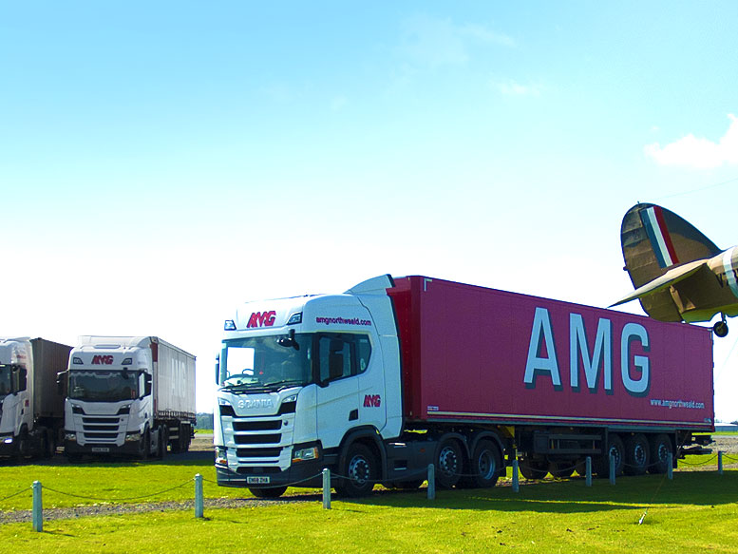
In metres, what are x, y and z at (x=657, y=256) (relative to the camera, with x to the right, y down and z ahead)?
(4.71, -0.34, 17.55)

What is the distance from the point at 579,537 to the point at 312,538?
3.17 metres

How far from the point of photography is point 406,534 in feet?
44.1

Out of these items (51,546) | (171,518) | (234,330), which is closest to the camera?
(51,546)

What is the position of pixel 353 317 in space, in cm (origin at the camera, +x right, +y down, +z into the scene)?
(-24, 70, 1876)

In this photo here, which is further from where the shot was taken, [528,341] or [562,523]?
[528,341]

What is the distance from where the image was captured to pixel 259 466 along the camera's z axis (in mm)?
18294

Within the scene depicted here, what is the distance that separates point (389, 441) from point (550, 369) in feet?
15.5

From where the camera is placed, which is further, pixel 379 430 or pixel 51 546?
pixel 379 430

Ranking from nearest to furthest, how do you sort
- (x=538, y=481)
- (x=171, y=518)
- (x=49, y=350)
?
(x=171, y=518) < (x=538, y=481) < (x=49, y=350)

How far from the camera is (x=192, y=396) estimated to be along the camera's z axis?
1640 inches

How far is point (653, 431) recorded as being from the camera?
2677cm

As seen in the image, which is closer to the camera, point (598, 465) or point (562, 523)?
point (562, 523)

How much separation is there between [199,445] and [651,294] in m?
41.4

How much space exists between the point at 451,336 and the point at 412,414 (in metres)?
1.66

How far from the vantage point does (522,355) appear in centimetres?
2193

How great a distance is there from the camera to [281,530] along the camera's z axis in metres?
13.9

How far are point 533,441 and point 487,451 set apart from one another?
1411 millimetres

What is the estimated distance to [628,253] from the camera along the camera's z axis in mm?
18321

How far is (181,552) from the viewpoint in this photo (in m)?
12.0

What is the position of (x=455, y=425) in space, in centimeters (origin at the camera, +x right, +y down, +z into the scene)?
(166, 283, 2091)

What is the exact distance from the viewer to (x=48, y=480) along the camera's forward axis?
82.4 feet

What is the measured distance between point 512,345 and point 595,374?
11.1ft
